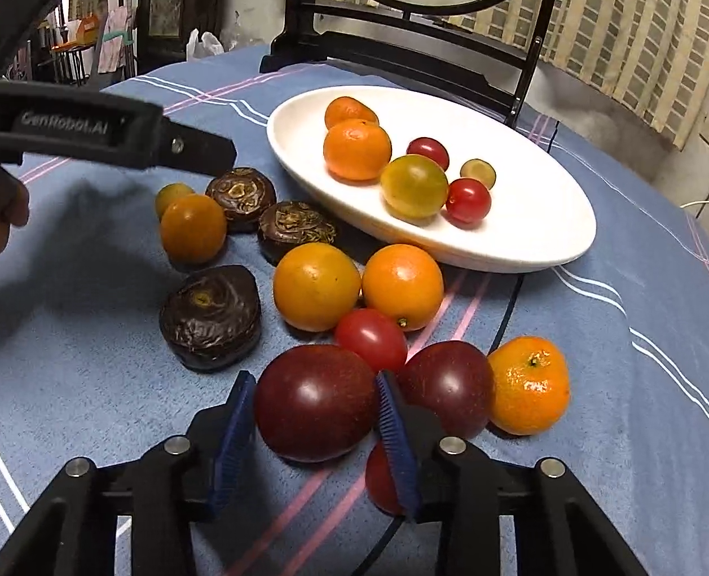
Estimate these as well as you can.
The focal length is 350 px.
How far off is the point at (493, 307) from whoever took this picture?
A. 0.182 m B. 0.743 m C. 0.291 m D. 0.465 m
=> A. 0.182 m
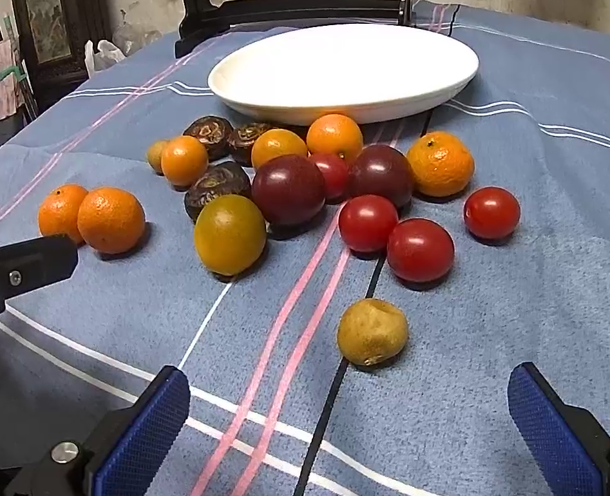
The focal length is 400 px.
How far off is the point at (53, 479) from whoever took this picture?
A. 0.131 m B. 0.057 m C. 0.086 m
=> B. 0.057 m
